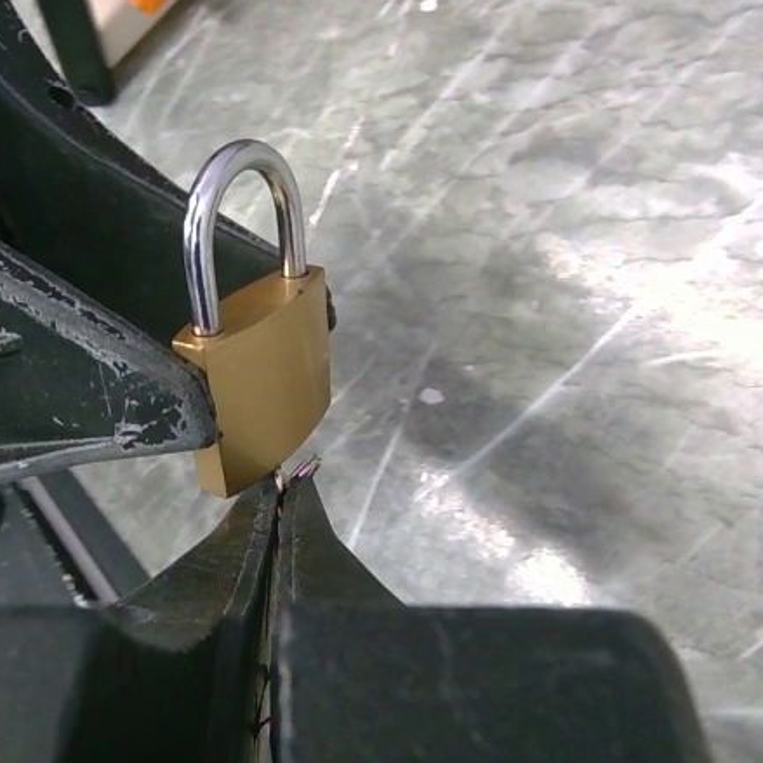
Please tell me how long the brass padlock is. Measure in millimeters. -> 59mm
